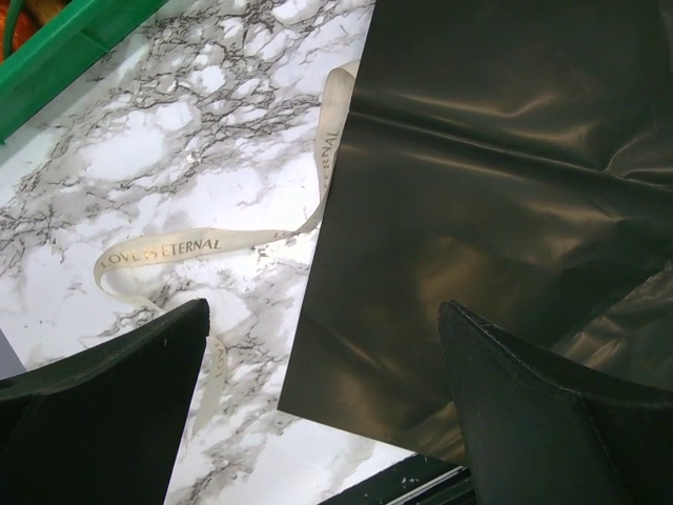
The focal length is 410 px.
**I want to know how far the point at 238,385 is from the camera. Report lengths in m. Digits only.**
0.359

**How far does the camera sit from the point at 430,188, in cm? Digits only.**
32.9

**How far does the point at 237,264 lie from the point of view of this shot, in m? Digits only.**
0.352

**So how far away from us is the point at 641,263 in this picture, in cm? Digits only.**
31.8

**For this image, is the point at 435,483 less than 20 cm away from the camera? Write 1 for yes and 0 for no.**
0

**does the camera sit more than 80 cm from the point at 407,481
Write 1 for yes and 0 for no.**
0

